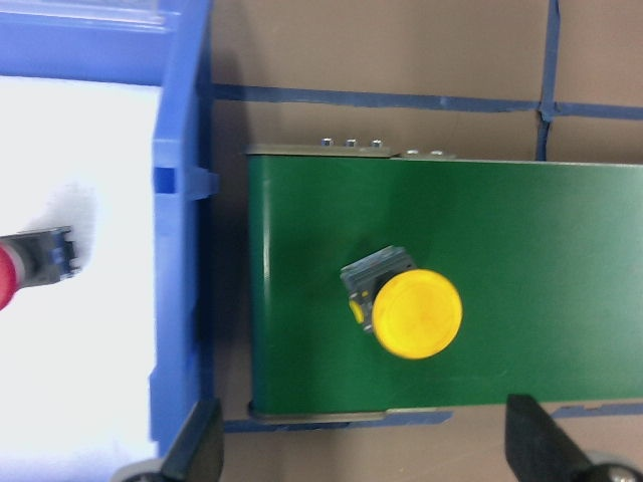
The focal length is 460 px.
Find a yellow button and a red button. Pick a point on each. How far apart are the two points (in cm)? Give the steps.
Yellow button: pixel (418, 305), depth ≈ 21.6 cm
Red button: pixel (7, 268), depth ≈ 23.0 cm
Offset in the image plane ≈ 20.2 cm
Depth offset = 23.0 - 21.6 = 1.4 cm
Total distance = √(offset in the image plane² + depth offset²) = √(20.2² + 1.4²) = 20.2 cm
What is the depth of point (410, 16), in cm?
32.7
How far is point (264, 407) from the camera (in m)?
0.269
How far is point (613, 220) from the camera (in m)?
0.286
